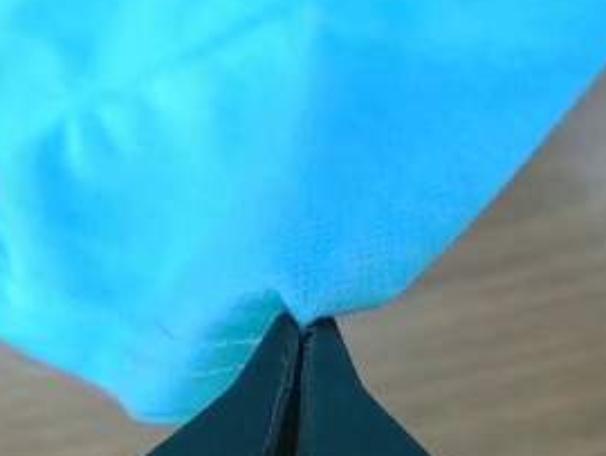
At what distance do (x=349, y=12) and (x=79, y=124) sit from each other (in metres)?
0.083

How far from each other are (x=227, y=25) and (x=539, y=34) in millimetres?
82

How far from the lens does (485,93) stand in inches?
8.53

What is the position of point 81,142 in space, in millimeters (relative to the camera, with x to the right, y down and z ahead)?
(-62, -24, 252)

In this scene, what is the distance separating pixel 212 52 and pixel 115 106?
32 mm

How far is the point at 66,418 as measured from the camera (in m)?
0.277

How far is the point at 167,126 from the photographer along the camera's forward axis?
24.5cm

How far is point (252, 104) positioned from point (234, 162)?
16mm

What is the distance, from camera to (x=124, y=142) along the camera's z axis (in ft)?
0.818

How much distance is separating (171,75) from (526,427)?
0.141 meters

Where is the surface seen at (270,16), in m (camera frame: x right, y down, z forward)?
(-0.008, -0.056, 0.234)

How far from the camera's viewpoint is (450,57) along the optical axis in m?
0.219

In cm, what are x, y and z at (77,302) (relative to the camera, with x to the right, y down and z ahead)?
(-6.5, 2.1, 25.9)

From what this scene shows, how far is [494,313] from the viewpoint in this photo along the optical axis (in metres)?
0.244

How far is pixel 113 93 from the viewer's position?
248 mm

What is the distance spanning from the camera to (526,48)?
0.216 meters

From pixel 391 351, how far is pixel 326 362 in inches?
5.24

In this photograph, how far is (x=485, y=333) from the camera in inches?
9.68
